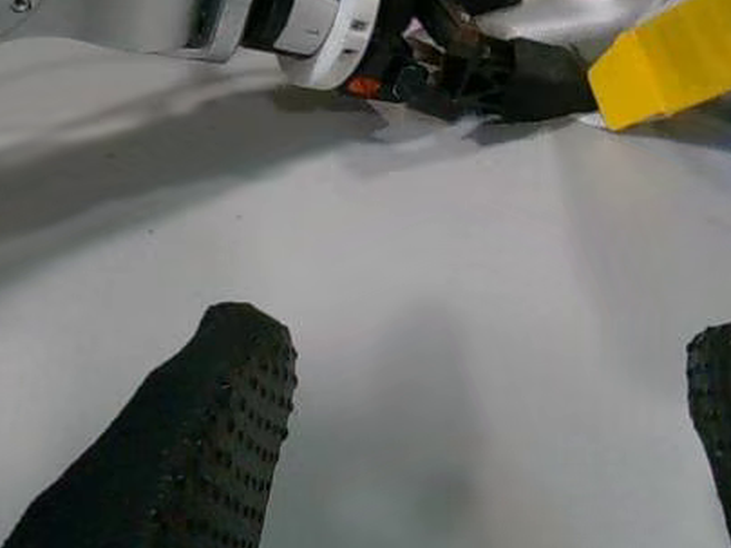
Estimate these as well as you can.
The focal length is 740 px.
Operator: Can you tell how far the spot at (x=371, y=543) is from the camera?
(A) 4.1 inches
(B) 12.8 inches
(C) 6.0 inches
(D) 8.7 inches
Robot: (C) 6.0 inches
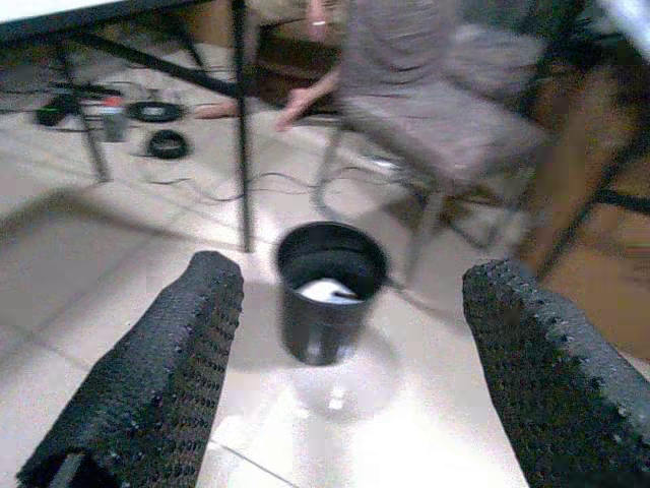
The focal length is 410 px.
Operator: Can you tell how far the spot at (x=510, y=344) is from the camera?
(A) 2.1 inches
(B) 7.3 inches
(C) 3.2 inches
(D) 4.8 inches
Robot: (C) 3.2 inches
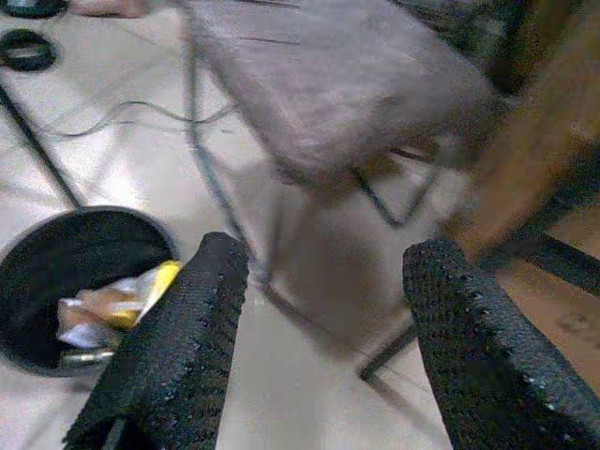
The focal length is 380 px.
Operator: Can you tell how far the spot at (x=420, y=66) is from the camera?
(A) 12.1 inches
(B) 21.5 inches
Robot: (B) 21.5 inches
